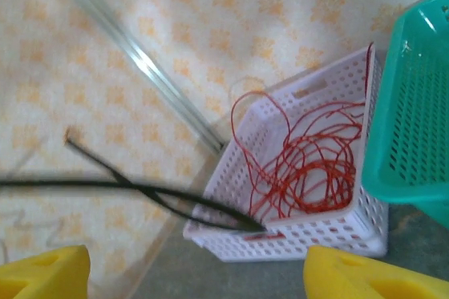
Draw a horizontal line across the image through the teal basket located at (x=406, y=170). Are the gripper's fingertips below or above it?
below

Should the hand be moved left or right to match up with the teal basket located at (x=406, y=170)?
right

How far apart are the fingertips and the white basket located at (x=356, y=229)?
25.7 cm

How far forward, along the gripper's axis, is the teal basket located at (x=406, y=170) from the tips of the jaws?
17.6 cm

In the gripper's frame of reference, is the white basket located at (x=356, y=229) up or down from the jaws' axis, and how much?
down: 13.1 cm

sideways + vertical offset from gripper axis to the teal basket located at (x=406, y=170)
right: 19.1 cm / down: 7.4 cm

